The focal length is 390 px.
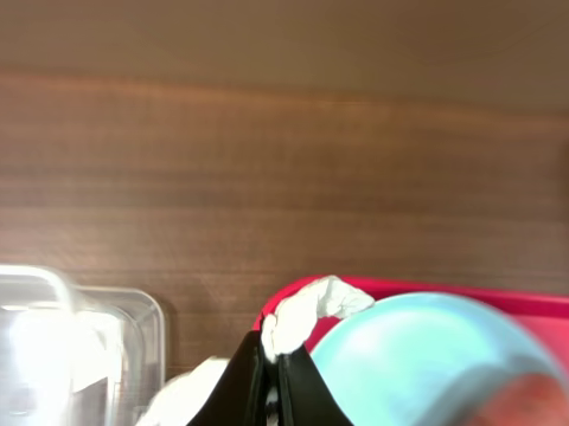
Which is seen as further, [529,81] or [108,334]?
[529,81]

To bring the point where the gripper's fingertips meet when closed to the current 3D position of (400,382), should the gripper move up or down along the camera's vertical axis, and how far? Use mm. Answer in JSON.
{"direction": "down", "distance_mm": 73}

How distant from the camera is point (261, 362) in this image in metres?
0.076

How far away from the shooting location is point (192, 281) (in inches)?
10.22

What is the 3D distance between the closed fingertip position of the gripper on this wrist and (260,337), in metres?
0.012

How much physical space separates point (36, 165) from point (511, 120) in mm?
375

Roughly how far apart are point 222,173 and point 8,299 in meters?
0.164

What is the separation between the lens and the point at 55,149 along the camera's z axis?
0.280m

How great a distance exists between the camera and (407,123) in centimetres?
31.3

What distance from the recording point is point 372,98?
0.314 meters

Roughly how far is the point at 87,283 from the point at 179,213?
0.251ft

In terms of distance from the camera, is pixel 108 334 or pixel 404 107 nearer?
pixel 108 334

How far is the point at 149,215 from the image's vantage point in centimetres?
27.1

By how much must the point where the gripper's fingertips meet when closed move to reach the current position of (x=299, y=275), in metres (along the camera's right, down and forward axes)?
(0.013, 0.009, 0.171)

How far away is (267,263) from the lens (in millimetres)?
267

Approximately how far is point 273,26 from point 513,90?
0.193 meters

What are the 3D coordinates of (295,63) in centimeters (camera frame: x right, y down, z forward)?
(0.8, -10.8, 27.7)

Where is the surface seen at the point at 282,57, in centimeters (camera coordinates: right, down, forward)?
(-0.1, -11.0, 27.1)

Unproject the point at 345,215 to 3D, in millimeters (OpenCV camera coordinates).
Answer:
(45, 2, 283)

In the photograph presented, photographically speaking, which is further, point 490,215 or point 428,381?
point 490,215

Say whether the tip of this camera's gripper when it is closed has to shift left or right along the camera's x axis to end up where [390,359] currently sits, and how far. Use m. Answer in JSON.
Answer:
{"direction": "right", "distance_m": 0.071}

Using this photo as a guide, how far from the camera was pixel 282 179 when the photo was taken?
0.288m

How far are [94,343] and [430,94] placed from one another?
30.3cm

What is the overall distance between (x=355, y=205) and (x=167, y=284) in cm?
14.4

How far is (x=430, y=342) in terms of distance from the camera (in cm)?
24.8
